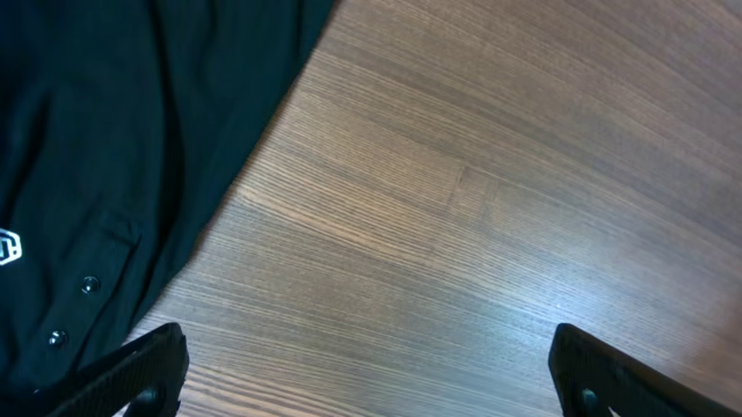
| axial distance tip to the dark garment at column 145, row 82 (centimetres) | 19.4 |
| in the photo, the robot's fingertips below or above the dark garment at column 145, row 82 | below |
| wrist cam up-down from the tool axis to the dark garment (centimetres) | 3.8 up |
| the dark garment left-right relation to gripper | left |
